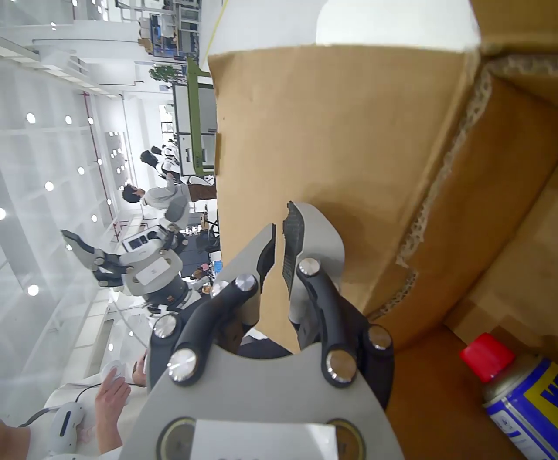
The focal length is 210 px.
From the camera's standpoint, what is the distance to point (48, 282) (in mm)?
4262

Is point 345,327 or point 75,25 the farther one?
point 75,25

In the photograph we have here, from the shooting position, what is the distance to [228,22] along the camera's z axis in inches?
104.89

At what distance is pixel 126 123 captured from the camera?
5920 millimetres

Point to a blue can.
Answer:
[518, 393]

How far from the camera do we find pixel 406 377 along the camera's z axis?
17.1cm

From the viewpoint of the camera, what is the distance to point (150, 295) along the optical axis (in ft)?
0.913

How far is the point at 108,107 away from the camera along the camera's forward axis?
5.750 m

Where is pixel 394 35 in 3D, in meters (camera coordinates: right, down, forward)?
(0.146, -0.215, 0.219)

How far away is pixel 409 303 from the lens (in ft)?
0.470

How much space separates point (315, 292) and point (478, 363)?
0.193 m

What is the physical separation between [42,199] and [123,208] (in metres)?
2.123

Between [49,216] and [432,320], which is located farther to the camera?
[49,216]

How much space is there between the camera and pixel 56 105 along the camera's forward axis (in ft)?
15.386

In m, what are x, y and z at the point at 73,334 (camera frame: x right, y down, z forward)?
(-4.344, 2.519, 4.372)

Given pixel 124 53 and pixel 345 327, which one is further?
pixel 124 53

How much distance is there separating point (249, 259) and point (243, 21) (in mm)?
3123

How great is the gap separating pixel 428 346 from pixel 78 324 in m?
6.698
